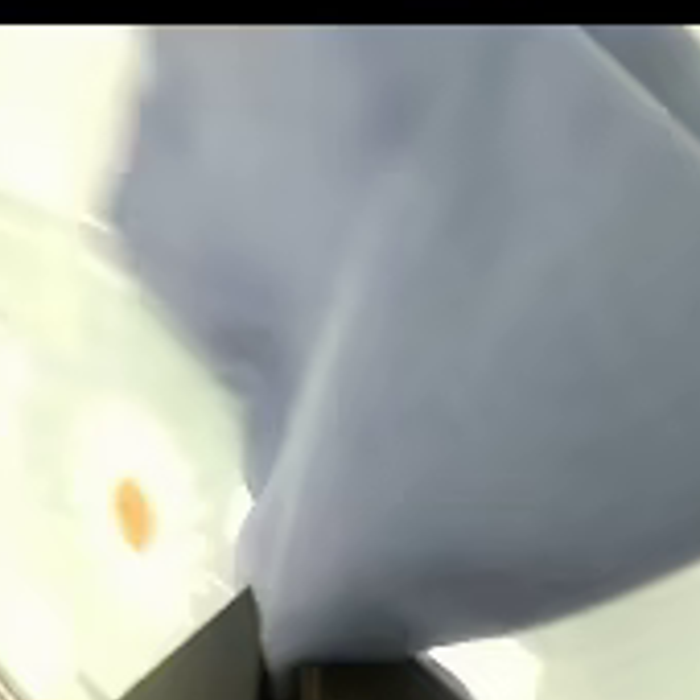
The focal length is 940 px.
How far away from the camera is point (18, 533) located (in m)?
0.578

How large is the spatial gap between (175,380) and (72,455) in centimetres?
11.6

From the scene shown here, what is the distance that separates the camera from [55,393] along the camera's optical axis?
52.0 centimetres

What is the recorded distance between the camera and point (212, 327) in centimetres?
42.2

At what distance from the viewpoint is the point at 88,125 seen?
18.09 inches

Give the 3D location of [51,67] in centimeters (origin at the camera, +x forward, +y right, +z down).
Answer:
(47.1, -14.8, -14.0)

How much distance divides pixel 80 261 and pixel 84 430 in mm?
92

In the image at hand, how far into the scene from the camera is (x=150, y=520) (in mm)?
470

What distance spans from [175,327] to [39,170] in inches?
5.08

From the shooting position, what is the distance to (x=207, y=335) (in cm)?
42.5

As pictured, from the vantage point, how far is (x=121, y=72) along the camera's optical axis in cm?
43.7

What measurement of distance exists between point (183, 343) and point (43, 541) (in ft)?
0.649

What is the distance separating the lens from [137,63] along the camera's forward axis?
42.9cm

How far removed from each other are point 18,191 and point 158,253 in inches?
4.97

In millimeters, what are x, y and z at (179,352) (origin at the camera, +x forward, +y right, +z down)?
(438, -80, 1)

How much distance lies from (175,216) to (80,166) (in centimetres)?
7.6

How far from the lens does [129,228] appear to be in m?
0.451

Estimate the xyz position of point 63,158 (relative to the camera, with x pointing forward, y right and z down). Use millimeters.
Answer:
(477, -145, -97)
